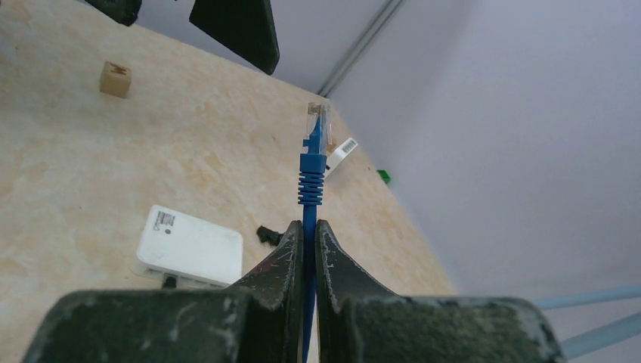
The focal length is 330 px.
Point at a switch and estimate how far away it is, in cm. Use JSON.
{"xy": [189, 246], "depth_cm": 32.6}
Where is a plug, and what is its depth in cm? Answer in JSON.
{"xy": [316, 125], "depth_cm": 13.6}
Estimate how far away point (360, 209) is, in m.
0.64
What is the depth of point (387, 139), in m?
0.85
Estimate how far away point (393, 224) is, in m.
0.68
